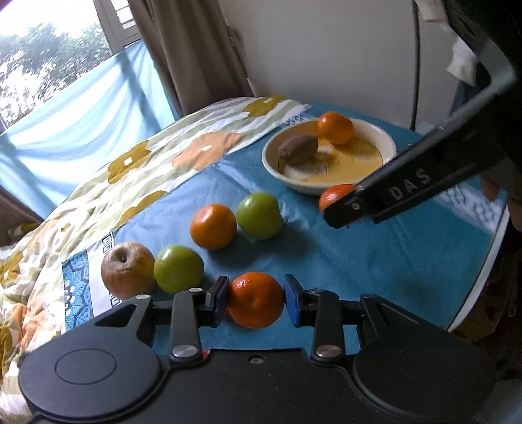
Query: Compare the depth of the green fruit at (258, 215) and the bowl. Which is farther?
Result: The bowl.
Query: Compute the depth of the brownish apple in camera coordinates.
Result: About 0.241 m.
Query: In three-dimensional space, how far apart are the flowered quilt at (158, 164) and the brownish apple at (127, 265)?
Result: About 0.825 m.
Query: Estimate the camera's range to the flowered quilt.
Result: About 0.955 m.
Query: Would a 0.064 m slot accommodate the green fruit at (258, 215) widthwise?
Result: Yes.
